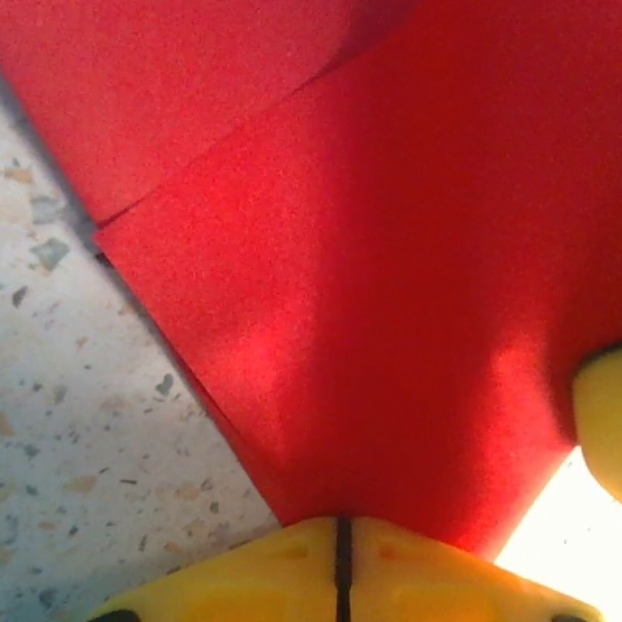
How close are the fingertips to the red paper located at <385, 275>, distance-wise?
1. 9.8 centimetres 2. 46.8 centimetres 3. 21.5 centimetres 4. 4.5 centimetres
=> 4. 4.5 centimetres
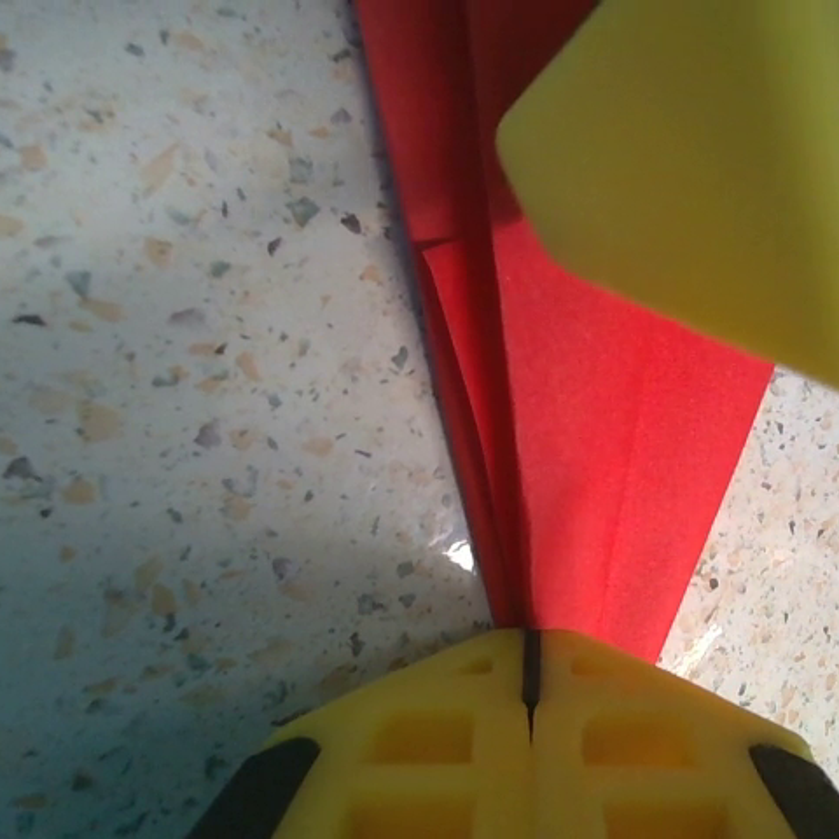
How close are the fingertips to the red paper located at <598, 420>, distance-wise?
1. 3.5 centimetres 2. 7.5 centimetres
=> 1. 3.5 centimetres
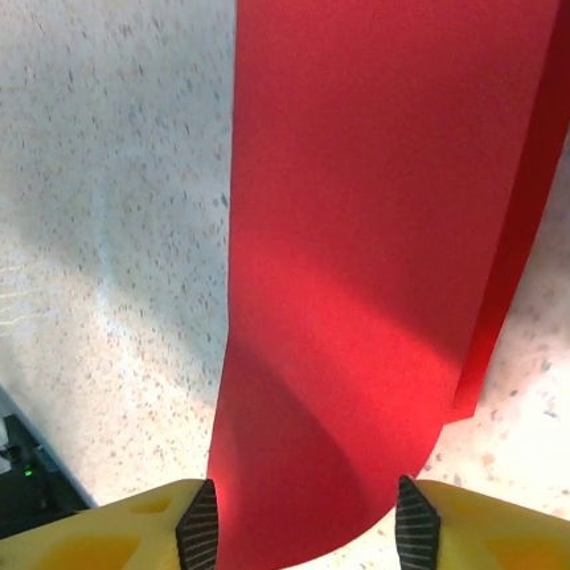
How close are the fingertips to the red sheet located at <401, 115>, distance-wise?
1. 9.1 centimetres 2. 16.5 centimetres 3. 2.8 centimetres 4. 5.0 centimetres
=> 1. 9.1 centimetres
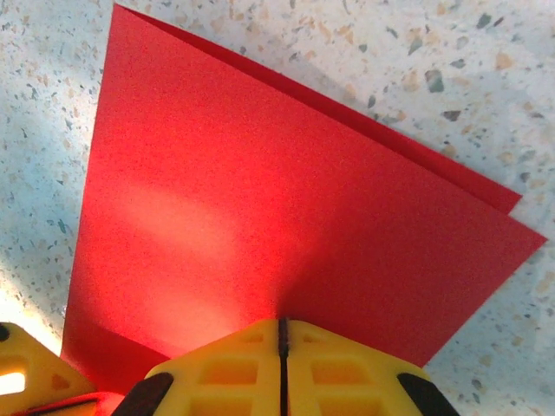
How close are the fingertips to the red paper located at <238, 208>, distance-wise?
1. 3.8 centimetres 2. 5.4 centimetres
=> 1. 3.8 centimetres
